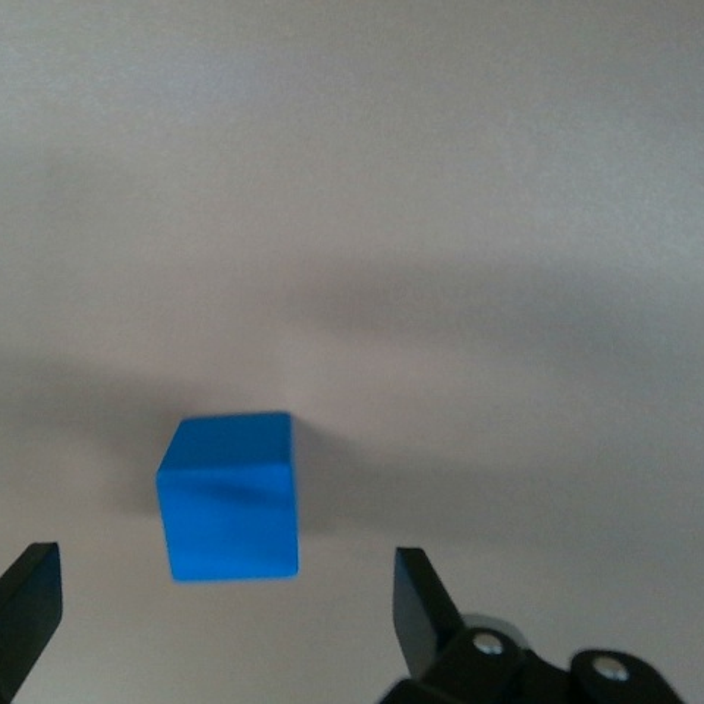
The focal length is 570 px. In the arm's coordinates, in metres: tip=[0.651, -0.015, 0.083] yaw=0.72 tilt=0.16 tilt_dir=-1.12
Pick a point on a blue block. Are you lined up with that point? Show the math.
Blue block: pixel (226, 497)
Spot straight below the gripper: (244, 485)
Gap right in the picture ≈ -0.007 m
Gap up in the picture ≈ -0.005 m
Picture right, in the arm's axes = (cos(yaw), sin(yaw)) = (cos(0.72), sin(0.72)) = (0.752, 0.659)
Picture up, in the arm's axes = (-sin(yaw), cos(yaw)) = (-0.659, 0.752)
Move = gap right · picture right + gap up · picture up = -0.007 · (0.752, 0.659) + (-0.005) · (-0.659, 0.752) = (-0.002, -0.008) m
Target = tip + move = (0.651, -0.015) + (-0.002, -0.008) = (0.649, -0.023) m
Distance to move = √((-0.002)² + (-0.008)²) = 0.008 m
Lined up (within 0.02 m)? 0.008 < 0.02, so yes
